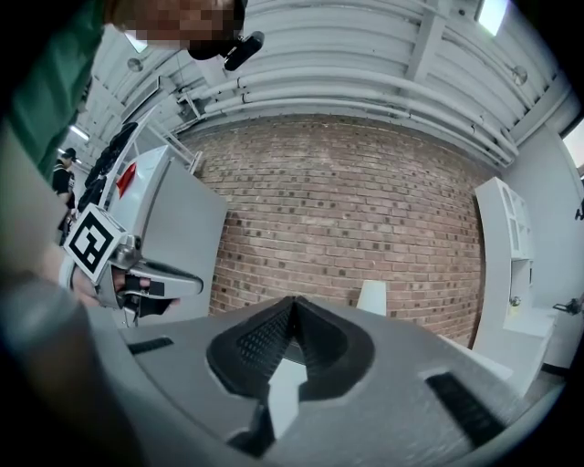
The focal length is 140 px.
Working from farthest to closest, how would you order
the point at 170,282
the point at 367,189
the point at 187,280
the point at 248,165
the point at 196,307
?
the point at 248,165, the point at 367,189, the point at 196,307, the point at 187,280, the point at 170,282

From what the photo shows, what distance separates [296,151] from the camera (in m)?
0.989

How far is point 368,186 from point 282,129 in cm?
88.8

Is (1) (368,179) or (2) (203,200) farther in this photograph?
(1) (368,179)

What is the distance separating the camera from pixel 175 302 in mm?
157

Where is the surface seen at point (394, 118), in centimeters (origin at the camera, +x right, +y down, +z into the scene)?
(100.0, -111.4, 94.1)

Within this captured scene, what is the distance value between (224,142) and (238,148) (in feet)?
0.750

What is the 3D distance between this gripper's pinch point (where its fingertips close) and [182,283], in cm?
14.1

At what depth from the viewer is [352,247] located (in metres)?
0.775

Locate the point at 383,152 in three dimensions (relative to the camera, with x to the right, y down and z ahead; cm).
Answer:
(71.4, -61.8, 88.8)

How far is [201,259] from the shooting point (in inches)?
26.54

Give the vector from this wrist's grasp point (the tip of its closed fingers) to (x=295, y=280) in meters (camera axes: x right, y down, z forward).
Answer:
(0.018, 0.239, 0.674)

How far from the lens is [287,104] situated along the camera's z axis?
3.303ft

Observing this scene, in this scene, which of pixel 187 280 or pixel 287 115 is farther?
pixel 287 115

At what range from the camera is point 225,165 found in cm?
106.8

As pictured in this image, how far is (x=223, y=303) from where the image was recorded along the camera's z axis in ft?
2.634

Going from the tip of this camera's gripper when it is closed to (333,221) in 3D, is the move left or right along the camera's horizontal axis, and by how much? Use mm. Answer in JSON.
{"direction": "right", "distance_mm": 255}

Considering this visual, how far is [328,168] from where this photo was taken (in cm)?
91.6

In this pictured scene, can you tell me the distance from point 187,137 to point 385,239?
2417 millimetres

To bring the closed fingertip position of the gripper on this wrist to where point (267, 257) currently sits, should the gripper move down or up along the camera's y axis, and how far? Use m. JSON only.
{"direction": "down", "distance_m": 0.113}

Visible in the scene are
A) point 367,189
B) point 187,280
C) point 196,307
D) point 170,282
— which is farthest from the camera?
point 367,189

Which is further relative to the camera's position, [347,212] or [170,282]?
[347,212]

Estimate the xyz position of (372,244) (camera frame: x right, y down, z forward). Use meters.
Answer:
(0.479, 0.085, 0.760)

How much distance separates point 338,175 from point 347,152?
0.233m

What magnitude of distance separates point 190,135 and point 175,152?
855 mm

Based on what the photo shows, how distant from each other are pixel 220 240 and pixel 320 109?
1481 millimetres

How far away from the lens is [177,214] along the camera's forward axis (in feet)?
1.640
